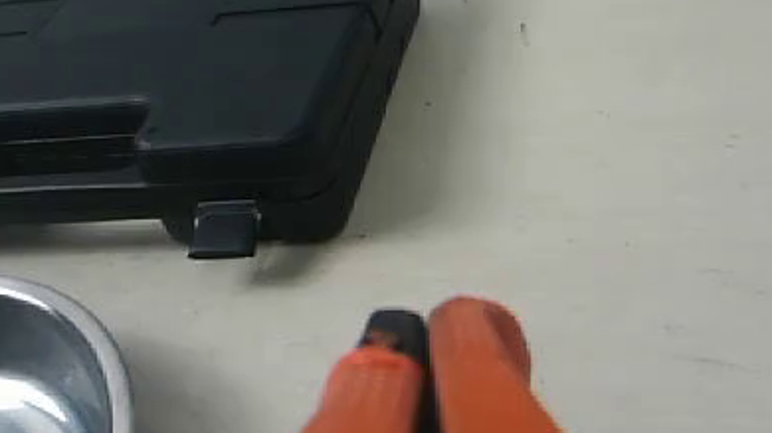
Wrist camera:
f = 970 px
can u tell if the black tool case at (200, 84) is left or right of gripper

From what I can see, left.

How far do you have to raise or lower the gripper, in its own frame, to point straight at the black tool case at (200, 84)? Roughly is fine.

You'd move 3 in down.

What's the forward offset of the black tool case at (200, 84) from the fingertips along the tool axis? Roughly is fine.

About 12 in.

